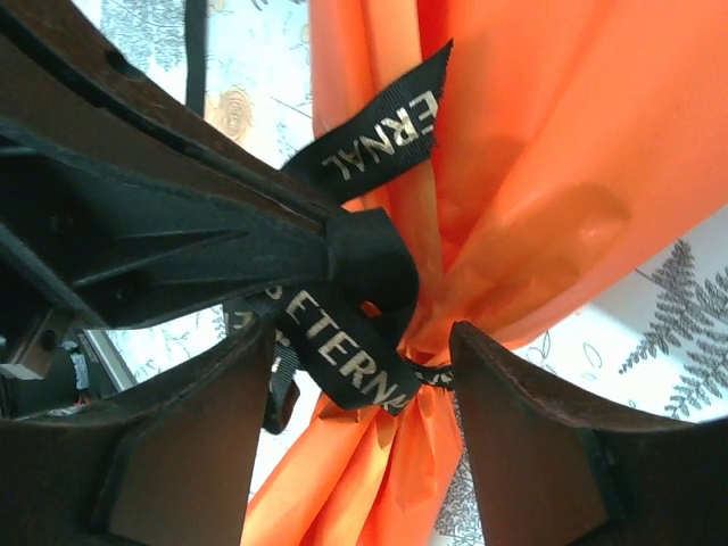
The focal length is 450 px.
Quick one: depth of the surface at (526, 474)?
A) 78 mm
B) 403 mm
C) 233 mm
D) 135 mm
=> A) 78 mm
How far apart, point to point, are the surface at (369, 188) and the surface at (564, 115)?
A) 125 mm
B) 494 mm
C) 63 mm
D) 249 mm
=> C) 63 mm
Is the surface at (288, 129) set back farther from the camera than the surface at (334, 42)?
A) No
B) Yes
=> B) Yes
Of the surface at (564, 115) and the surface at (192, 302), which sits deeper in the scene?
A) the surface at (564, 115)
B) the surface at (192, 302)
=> B) the surface at (192, 302)
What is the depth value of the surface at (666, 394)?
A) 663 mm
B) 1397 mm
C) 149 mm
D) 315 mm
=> C) 149 mm
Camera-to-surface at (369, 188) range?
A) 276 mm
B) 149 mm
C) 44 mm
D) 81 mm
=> B) 149 mm
